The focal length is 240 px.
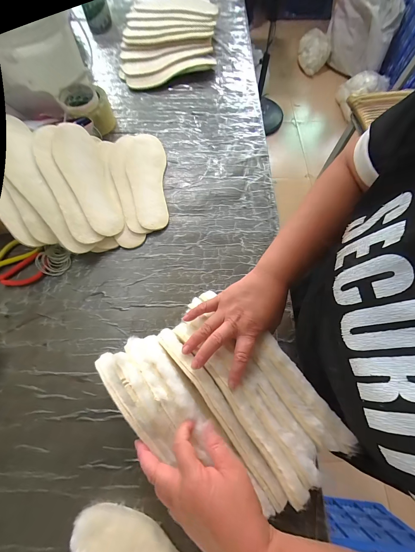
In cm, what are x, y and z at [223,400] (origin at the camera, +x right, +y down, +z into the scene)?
(2.1, 16.6, 32.2)

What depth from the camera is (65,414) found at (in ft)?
1.275

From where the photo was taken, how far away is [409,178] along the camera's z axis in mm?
208

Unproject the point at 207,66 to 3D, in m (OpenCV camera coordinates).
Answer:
(-0.001, -0.568, 0.655)

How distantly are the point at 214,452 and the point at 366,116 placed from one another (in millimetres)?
1207

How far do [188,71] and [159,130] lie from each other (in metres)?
0.189

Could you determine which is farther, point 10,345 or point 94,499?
point 10,345

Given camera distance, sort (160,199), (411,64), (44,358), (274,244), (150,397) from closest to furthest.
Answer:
(150,397) → (274,244) → (44,358) → (160,199) → (411,64)

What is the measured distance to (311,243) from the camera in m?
0.322

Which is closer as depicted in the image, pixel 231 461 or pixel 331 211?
pixel 231 461

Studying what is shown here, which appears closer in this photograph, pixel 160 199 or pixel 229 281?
pixel 229 281

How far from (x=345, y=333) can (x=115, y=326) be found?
0.369m

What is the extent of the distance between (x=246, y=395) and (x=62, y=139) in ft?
1.911

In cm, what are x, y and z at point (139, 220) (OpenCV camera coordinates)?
(-14.1, -11.5, 50.5)

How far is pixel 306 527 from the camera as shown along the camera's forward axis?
0.332m

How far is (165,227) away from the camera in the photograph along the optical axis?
1.685 feet

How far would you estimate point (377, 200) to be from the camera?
0.243m

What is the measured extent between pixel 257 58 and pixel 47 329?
1.681m

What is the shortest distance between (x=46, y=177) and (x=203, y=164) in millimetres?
326

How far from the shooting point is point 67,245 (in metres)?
0.449

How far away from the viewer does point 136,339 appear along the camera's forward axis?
38.1 centimetres

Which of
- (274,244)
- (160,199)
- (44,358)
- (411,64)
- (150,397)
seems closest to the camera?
(150,397)

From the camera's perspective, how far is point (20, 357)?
1.381ft
